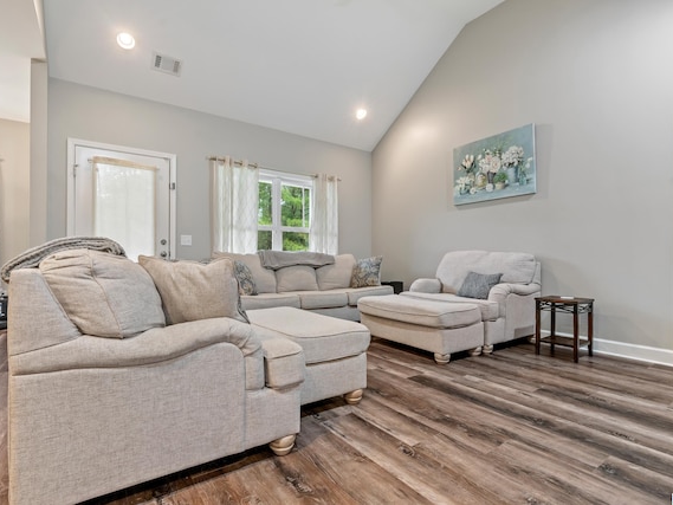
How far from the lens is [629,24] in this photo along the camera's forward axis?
3.12 metres

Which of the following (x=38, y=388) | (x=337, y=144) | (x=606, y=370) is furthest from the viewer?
(x=337, y=144)

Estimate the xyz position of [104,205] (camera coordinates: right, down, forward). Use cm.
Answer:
(-250, -51, 372)

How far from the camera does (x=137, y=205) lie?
390 cm

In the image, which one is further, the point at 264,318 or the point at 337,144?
the point at 337,144

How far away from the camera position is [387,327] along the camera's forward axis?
3.39 m

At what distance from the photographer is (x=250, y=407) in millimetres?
1438

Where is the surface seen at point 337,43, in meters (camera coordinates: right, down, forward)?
(0.01, -2.41, 4.07)

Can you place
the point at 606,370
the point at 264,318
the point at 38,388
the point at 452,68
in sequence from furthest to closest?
the point at 452,68
the point at 606,370
the point at 264,318
the point at 38,388

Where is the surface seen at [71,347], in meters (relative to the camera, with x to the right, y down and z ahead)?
(-0.83, 0.30, 1.08)

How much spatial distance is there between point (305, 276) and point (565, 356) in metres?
2.78

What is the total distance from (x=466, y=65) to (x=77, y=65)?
169 inches

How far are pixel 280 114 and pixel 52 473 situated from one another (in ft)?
14.5

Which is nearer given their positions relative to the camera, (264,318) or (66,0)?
(264,318)

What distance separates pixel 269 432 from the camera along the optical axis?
1490 millimetres

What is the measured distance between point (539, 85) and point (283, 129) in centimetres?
308

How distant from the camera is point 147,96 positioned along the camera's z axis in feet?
12.8

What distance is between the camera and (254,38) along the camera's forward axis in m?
3.72

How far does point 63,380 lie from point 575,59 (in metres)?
4.52

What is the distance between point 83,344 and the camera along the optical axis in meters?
1.10

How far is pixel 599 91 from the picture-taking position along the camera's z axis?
3312mm

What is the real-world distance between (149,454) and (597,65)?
441cm

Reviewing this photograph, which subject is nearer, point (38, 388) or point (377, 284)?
point (38, 388)
